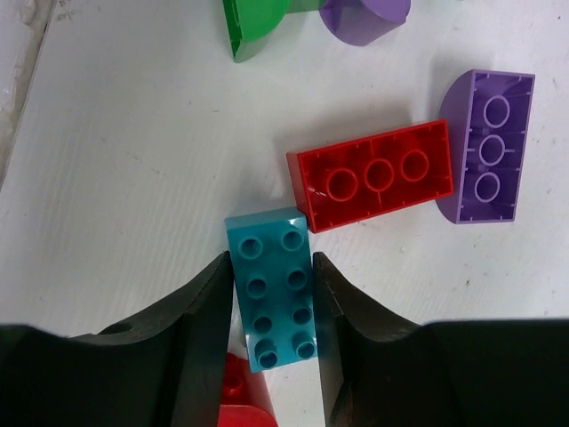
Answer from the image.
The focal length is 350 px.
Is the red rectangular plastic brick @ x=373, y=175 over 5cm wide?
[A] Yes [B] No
B
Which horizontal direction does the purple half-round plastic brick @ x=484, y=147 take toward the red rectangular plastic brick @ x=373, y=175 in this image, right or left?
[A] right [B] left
B
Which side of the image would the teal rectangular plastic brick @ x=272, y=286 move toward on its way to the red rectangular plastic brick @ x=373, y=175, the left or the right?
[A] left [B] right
B
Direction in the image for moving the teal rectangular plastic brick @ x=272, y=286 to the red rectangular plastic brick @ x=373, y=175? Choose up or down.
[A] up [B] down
A
